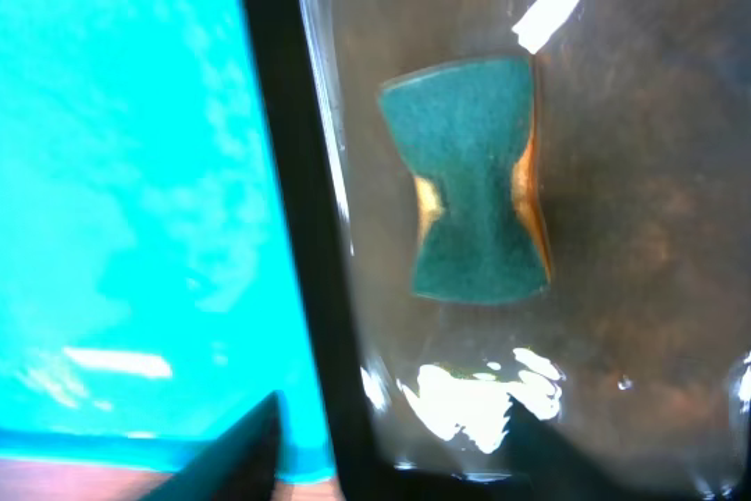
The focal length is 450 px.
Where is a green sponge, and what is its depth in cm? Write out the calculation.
Position in the image: (476, 181)
Endpoints: (452, 64), (487, 304)
Size in the image = √((487 - 452)² + (304 - 64)²) = 243 px
Actual size ≈ 9.6 cm
Depth = focal length · actual size / size in the image = 450 · 9.6 / 243 = 17.8 cm
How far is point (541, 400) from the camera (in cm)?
22.4
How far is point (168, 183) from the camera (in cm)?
24.8
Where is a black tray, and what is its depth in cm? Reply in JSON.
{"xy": [298, 209], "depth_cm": 19.3}
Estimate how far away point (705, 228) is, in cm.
17.9
